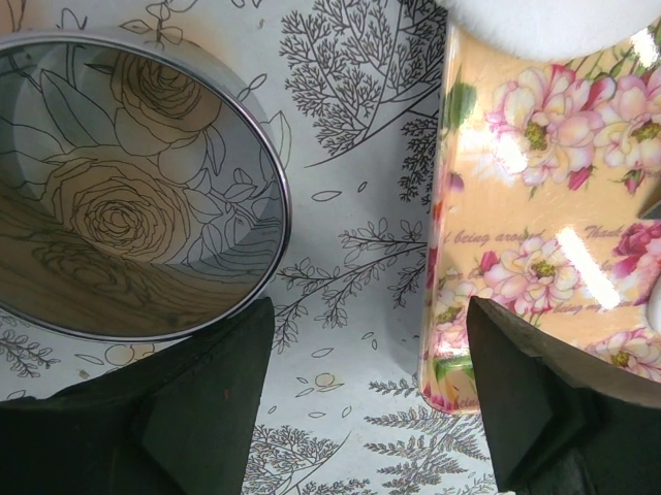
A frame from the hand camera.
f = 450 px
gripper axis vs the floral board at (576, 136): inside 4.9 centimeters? No.
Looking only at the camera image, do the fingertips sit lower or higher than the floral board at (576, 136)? Lower.
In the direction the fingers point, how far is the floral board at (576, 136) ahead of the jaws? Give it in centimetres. 3.5 centimeters.
